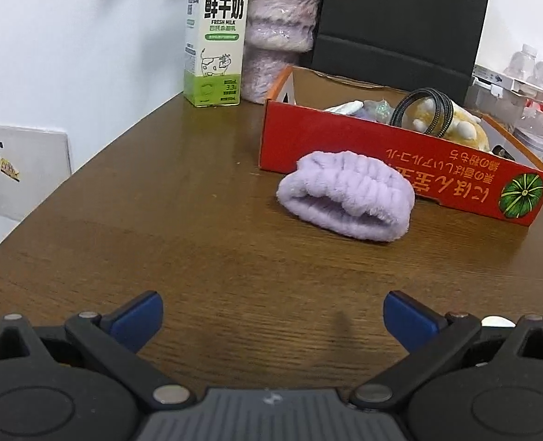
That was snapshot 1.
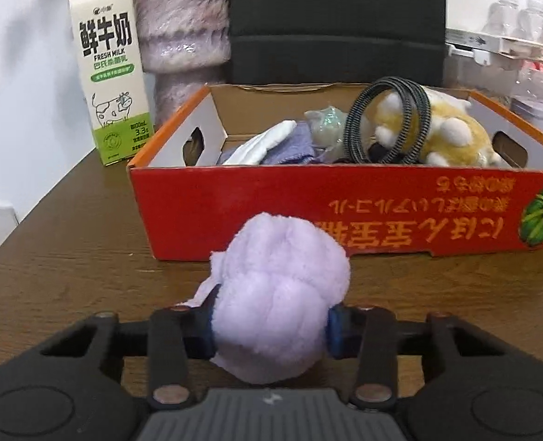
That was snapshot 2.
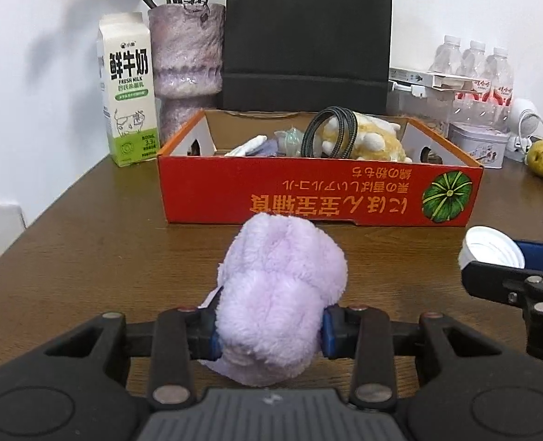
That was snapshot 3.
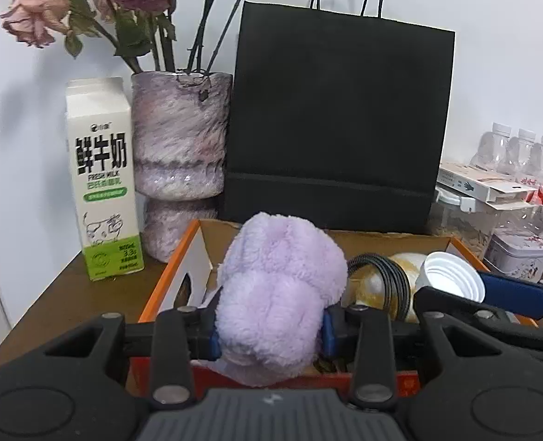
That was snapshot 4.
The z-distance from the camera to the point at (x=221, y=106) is 376 millimetres.
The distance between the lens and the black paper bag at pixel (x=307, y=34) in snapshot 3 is 456 millimetres.
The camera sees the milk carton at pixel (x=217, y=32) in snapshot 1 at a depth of 425 millimetres.
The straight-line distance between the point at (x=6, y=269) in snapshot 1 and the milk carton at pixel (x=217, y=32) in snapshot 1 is 396 millimetres.
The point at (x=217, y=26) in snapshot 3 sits 458 millimetres from the camera.
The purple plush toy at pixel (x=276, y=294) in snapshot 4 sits 108 millimetres from the camera.
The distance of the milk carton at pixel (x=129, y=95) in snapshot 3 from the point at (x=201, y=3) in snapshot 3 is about 171 millimetres.
